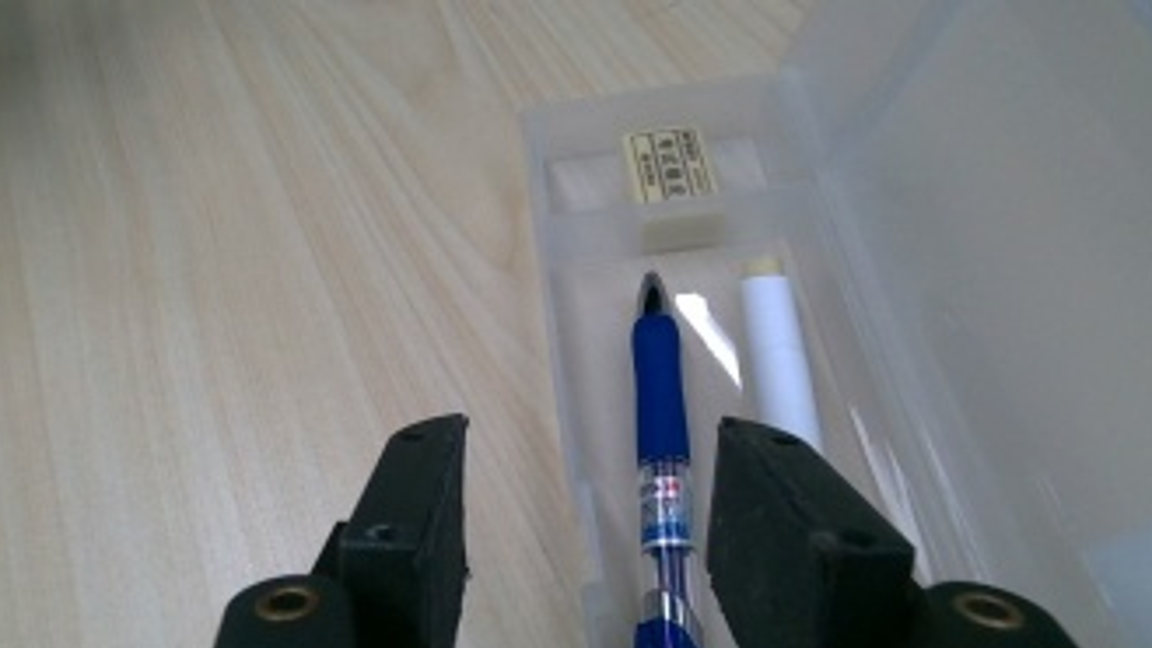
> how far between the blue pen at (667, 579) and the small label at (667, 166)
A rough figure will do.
114mm.
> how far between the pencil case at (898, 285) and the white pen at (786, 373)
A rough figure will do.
31mm.
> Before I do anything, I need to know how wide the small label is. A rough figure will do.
22mm.
